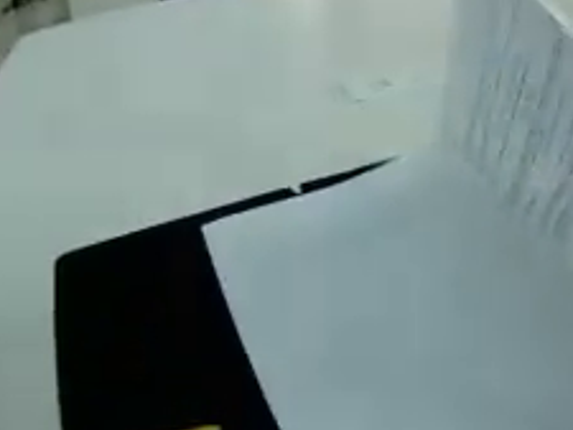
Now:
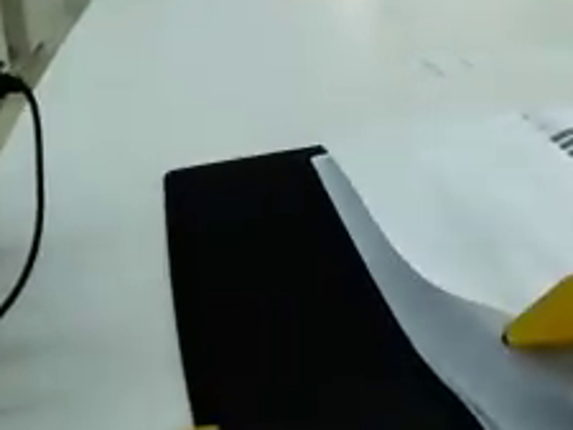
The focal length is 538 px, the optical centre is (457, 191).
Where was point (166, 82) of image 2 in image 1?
[74, 140]
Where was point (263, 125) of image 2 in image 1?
[164, 185]
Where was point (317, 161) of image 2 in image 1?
[206, 231]
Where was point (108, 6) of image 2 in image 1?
[28, 53]
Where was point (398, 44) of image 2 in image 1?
[317, 67]
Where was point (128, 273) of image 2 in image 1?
[26, 378]
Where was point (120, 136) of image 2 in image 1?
[25, 210]
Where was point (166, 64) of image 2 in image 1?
[76, 117]
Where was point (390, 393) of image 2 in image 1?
out of view
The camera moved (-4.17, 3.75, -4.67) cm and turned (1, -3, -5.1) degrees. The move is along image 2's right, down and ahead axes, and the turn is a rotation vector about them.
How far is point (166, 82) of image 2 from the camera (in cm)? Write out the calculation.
Same point in image 1: (74, 140)
Lens distortion: too large to triangulate
Depth by eye ≈ 48.0 cm
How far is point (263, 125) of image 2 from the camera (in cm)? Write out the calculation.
Same point in image 1: (164, 185)
Lens distortion: too large to triangulate
Depth by eye ≈ 42.6 cm
